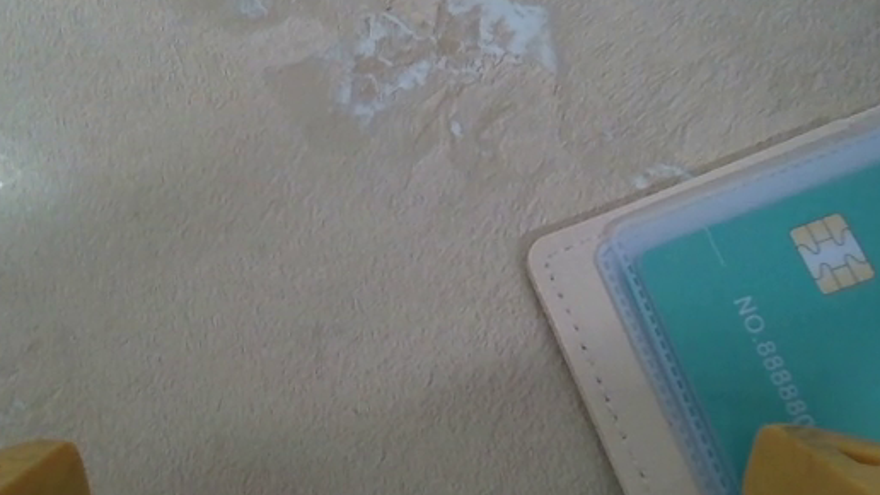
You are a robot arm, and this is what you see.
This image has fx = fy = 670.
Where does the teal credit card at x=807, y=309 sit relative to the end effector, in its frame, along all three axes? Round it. Right 6 cm; up 1 cm; forward 2 cm
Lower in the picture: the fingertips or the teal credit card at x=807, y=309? The fingertips
